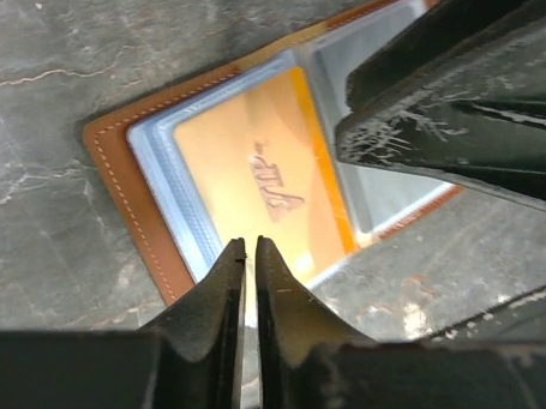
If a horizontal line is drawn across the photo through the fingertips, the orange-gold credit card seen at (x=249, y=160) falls above it.
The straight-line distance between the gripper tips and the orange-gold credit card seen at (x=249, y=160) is 4.1 centimeters.
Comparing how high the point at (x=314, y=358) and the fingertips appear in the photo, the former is lower.
